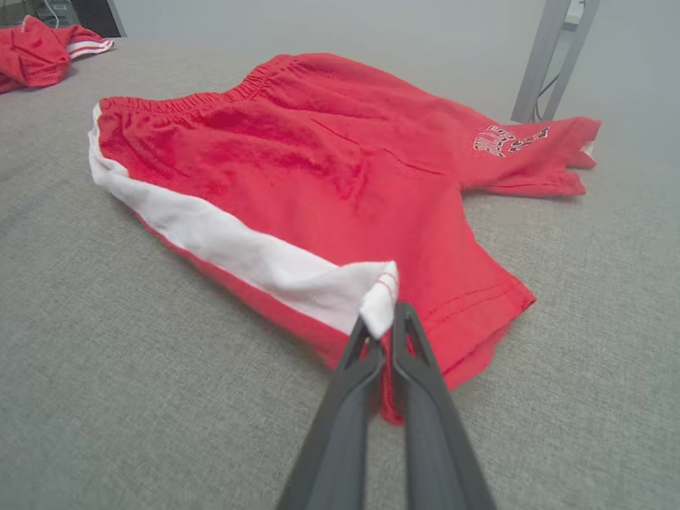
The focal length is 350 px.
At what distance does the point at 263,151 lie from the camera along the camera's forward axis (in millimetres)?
252

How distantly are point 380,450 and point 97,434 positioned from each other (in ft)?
0.397

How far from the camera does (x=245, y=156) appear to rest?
251 mm

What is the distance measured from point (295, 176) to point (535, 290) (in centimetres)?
16.3

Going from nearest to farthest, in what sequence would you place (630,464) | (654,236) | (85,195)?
1. (630,464)
2. (654,236)
3. (85,195)

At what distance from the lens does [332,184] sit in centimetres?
23.7

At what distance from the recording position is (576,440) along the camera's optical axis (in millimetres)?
128

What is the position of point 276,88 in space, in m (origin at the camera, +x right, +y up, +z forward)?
(-0.051, 0.138, 0.308)

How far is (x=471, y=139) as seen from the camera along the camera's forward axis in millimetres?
278

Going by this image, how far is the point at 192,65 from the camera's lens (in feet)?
1.472

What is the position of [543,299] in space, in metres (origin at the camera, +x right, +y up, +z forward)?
(0.109, -0.024, 0.174)

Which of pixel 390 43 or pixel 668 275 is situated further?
pixel 390 43

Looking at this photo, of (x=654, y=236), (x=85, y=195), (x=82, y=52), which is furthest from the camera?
(x=82, y=52)

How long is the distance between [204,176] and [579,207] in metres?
0.259

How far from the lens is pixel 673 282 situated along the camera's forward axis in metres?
0.181

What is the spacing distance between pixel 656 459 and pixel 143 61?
0.590 meters

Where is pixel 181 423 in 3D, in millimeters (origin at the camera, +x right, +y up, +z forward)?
(-68, -72, 152)

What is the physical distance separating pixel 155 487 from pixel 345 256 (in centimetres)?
12.8

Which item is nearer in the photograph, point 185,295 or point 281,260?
point 281,260

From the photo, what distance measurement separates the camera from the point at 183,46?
528 mm

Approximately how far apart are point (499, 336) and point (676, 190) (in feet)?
0.849

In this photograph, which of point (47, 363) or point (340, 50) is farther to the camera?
point (340, 50)

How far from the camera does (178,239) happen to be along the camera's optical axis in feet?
0.618
